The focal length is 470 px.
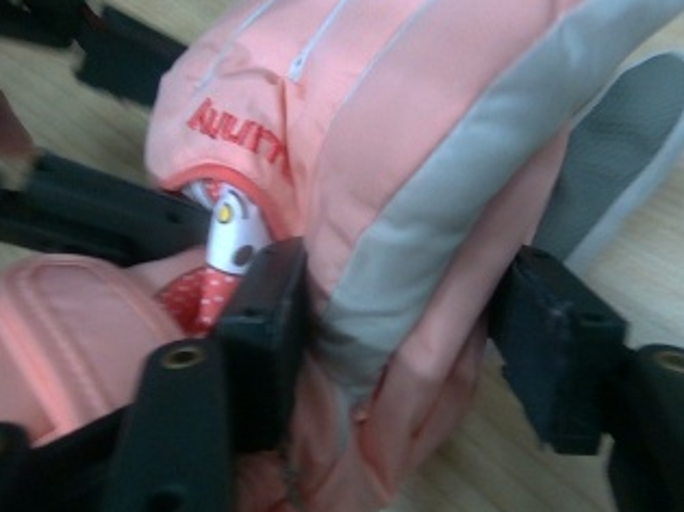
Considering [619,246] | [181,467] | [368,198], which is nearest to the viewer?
[181,467]

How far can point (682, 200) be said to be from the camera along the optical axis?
0.131m

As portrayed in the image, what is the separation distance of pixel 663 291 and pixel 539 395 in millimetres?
73

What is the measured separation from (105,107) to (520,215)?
17.5 cm

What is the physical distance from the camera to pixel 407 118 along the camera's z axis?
0.225 ft

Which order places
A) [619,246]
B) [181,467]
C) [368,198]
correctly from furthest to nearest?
[619,246]
[368,198]
[181,467]

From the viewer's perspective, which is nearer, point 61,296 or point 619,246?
point 61,296

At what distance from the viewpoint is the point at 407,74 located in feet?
0.229

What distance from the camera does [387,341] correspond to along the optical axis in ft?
0.270

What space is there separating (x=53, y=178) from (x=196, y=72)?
0.035 metres

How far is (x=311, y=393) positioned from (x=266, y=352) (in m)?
0.020

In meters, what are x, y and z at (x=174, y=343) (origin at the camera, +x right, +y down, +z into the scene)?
(-0.024, 0.012, 0.067)

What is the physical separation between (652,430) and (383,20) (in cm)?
7.1

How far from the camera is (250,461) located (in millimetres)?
69

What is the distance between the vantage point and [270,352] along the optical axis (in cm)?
6.6

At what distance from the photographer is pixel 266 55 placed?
0.089 m

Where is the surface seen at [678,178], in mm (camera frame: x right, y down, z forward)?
(97, -22, 134)

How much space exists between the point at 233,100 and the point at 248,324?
4.5cm

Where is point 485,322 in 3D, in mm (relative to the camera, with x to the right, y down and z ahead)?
(29, 13, 94)

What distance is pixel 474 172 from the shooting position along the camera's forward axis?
0.068m

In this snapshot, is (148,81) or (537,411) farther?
(148,81)

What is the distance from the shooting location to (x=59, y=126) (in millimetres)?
192
